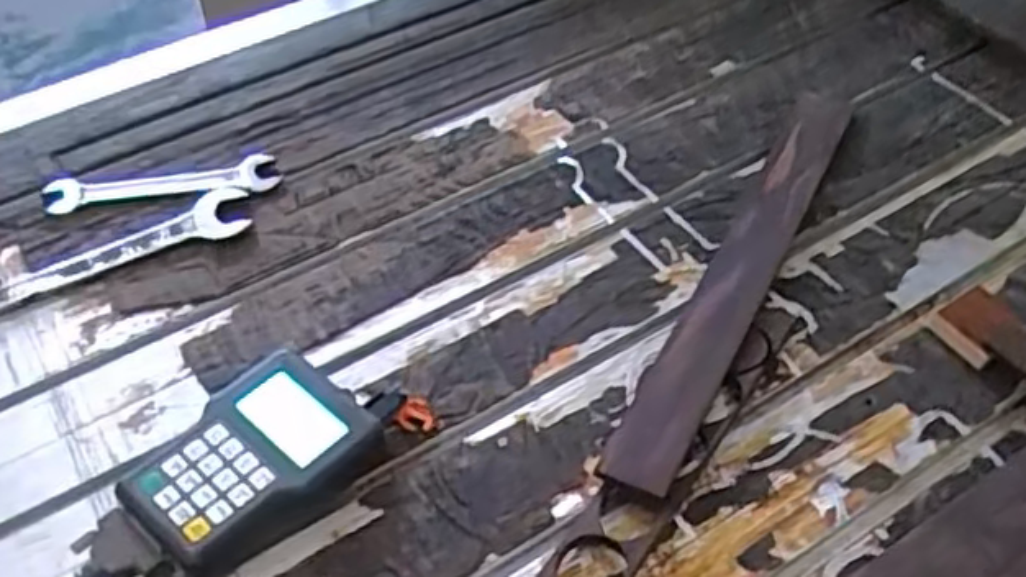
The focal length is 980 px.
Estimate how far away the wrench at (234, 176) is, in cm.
84.0
